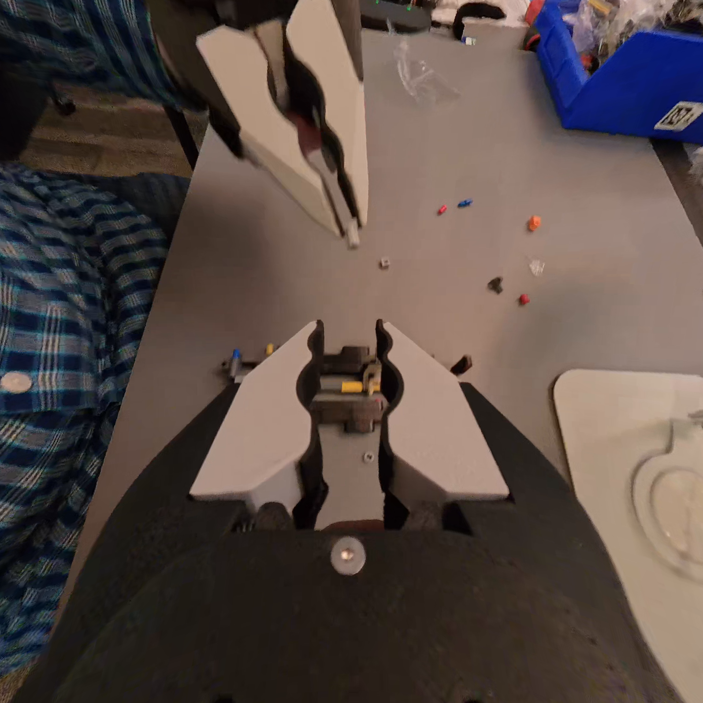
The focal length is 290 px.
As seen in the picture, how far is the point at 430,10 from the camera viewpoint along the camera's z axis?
0.468m

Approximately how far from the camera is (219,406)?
0.274ft

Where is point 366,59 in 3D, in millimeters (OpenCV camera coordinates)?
(21, -410, 414)

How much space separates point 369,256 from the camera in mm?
295

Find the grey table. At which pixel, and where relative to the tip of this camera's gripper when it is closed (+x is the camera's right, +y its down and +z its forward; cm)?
(570, 171), offset (27.2, -20.9, 21.4)

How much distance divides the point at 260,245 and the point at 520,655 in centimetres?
30.9

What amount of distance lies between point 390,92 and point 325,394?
41.5 cm

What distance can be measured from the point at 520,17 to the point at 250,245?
67.9 cm

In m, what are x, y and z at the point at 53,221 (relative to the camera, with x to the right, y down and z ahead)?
(-0.226, -0.099, 0.224)

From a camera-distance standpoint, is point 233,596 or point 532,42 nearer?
point 233,596

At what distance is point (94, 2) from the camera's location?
0.594ft

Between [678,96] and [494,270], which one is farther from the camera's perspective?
[678,96]

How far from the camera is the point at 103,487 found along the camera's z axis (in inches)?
8.03

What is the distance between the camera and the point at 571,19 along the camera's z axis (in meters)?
0.414

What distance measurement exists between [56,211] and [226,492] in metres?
0.346

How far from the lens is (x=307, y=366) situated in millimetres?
100

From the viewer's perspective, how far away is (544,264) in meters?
0.309
